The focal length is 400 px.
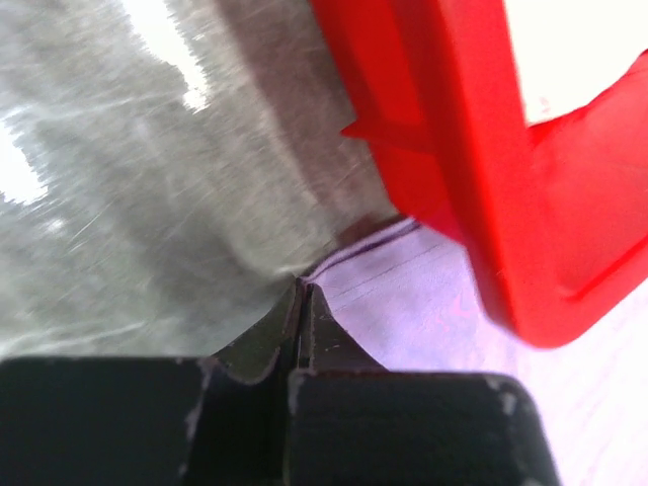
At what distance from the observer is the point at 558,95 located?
15.1 cm

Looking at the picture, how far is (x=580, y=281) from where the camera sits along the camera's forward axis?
100 millimetres

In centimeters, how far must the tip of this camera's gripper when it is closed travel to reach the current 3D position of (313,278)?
0.7

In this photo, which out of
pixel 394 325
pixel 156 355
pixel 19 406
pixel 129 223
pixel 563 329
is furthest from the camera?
pixel 394 325

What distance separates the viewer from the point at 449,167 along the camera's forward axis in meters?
0.078

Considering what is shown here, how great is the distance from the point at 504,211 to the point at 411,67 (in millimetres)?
32

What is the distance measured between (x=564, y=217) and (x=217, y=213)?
0.366ft

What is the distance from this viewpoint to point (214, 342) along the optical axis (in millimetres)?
147

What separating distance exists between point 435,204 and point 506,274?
0.041 meters

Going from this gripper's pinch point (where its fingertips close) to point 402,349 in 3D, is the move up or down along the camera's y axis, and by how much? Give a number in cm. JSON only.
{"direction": "down", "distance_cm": 3.1}

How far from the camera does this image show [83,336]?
12.7 centimetres

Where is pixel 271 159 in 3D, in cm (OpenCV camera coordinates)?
(-1.7, -2.9, 13.3)

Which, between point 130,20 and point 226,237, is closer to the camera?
point 130,20

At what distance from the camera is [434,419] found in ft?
0.102

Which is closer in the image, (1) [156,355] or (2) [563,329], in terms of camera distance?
(2) [563,329]

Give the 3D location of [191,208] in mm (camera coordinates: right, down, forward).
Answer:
(-42, -12, 128)

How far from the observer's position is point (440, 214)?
0.120m

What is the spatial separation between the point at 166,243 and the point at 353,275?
0.238 feet

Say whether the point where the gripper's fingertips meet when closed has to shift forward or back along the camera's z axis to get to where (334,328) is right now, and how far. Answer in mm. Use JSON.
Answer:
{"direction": "back", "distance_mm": 49}

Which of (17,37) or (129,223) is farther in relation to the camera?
(129,223)

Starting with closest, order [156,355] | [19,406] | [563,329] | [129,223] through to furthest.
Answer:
[19,406], [563,329], [129,223], [156,355]

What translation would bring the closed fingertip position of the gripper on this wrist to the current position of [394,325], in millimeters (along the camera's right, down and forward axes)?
(38, 18, 28)

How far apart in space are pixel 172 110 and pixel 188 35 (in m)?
0.021

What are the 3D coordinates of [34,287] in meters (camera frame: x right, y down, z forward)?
(-0.085, 0.012, 0.116)

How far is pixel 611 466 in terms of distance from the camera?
13.49 inches

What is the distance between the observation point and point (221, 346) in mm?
148
